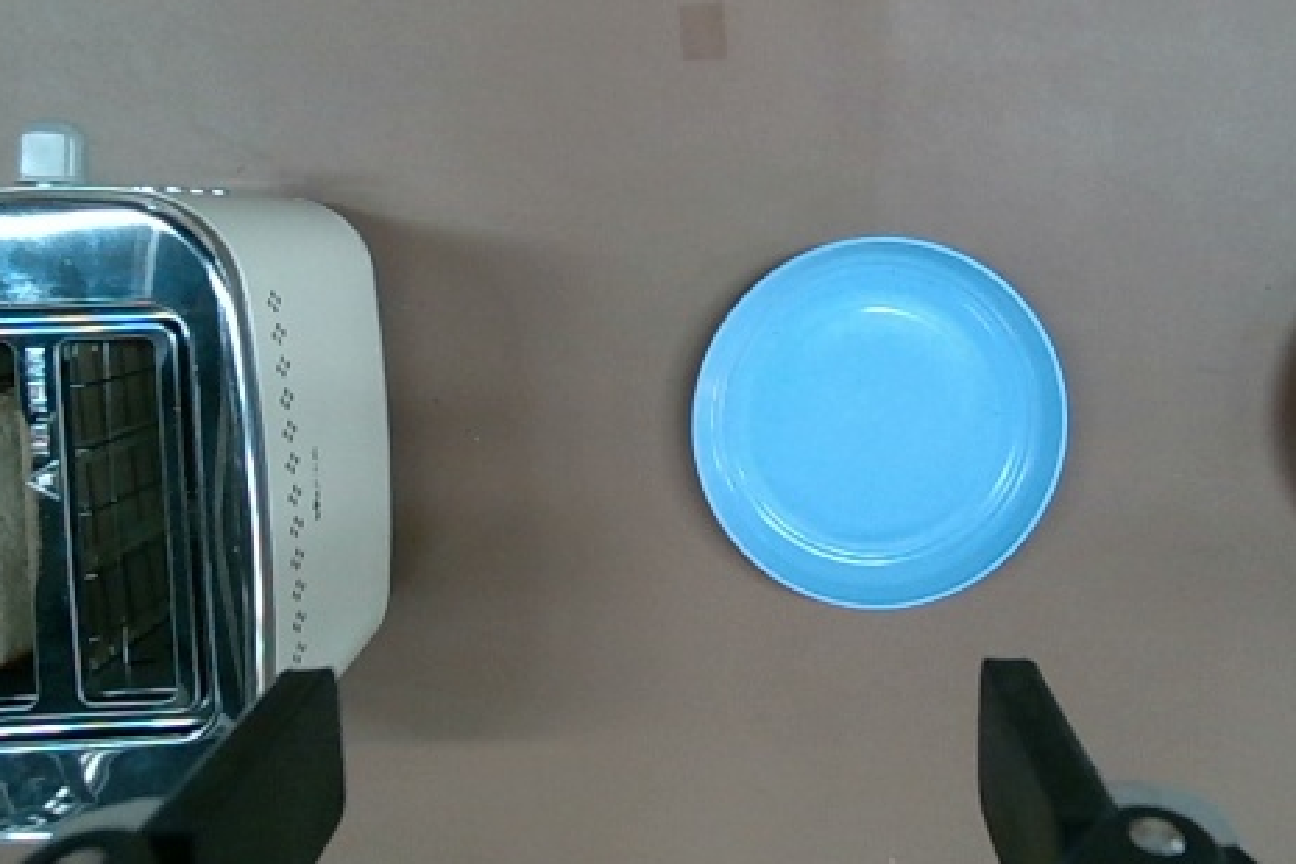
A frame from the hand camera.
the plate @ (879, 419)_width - 198 millimeters
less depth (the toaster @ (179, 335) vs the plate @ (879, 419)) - the toaster
